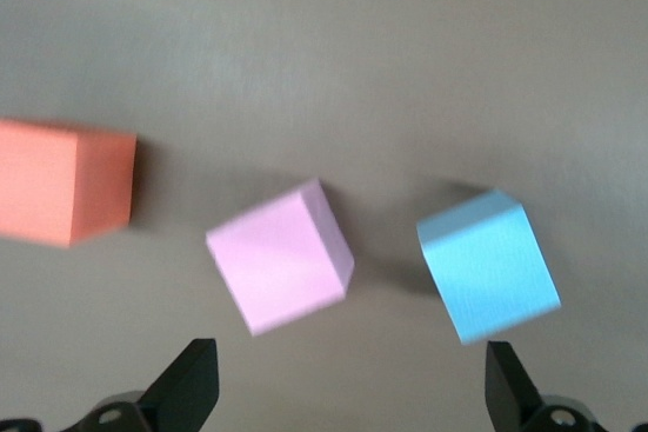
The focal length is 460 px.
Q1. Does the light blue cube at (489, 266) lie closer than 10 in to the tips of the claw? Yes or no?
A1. Yes.

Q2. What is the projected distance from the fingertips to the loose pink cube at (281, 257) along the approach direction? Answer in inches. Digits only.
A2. 3.6

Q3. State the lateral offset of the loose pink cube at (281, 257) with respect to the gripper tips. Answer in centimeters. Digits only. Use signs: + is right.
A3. -4.5

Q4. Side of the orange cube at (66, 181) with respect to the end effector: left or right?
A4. left

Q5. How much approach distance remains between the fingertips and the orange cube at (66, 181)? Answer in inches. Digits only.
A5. 3.7

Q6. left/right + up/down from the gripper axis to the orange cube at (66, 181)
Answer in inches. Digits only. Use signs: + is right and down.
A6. -6.5, -2.4

